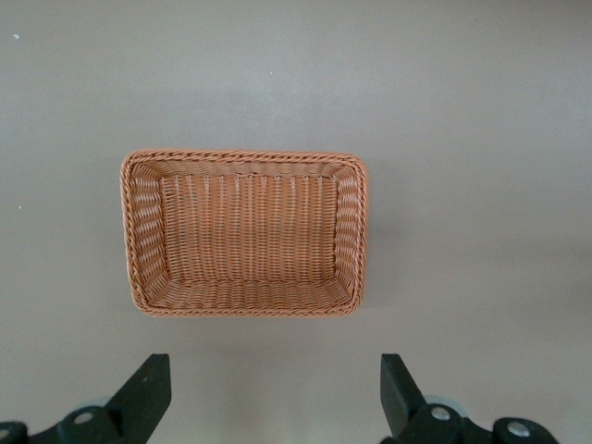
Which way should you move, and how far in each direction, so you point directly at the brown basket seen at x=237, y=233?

Roughly 88 millimetres to the left and 15 millimetres up.

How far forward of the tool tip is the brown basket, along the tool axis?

408 millimetres forward.

